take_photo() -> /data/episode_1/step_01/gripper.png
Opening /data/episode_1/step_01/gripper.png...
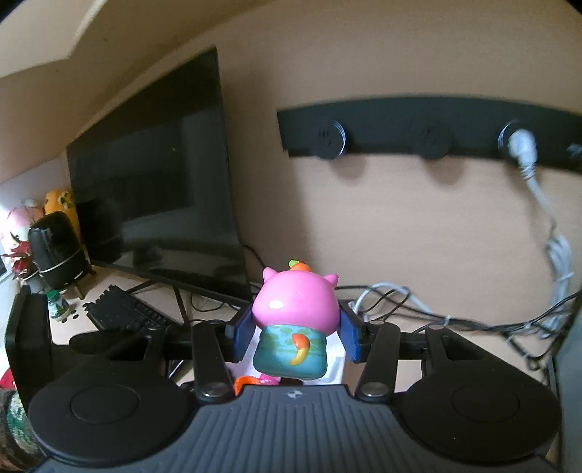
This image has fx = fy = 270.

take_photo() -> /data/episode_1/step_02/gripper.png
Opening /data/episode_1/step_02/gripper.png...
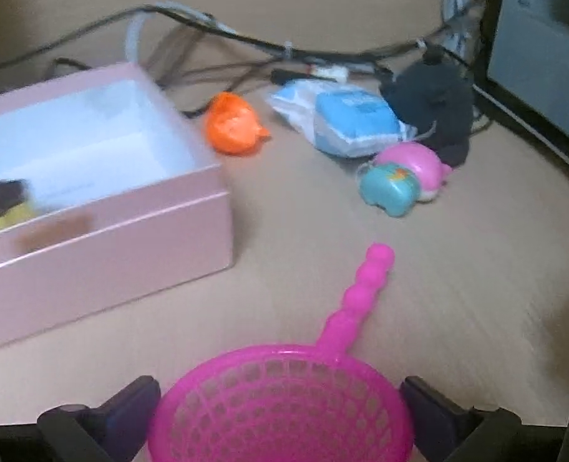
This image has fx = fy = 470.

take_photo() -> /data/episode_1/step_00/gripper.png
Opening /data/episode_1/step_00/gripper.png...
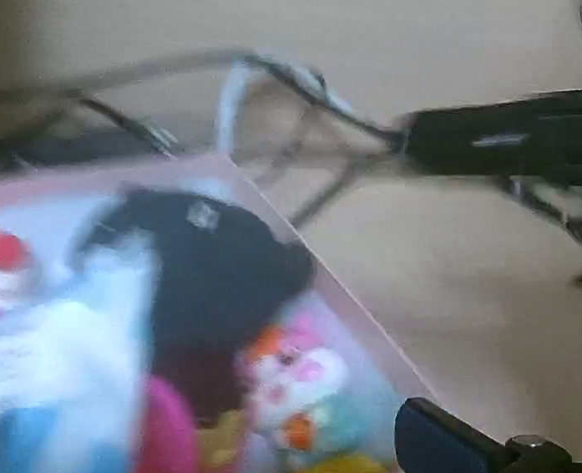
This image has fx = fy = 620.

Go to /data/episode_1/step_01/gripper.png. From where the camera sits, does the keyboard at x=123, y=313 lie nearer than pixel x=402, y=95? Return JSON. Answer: {"value": false}
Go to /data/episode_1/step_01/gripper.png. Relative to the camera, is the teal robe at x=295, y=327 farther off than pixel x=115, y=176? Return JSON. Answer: {"value": false}
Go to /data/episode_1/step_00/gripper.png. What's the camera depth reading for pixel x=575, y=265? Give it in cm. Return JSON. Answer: {"value_cm": 46.8}
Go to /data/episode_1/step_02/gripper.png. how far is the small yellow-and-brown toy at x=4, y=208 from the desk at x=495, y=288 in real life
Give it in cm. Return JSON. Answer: {"value_cm": 29.3}
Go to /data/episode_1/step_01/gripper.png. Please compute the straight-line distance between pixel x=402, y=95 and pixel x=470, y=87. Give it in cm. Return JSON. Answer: {"value_cm": 9.6}
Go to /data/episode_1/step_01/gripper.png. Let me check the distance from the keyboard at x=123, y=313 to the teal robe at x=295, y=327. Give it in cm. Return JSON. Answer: {"value_cm": 61.5}
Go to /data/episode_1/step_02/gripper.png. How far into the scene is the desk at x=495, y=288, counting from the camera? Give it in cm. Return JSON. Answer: {"value_cm": 26.2}
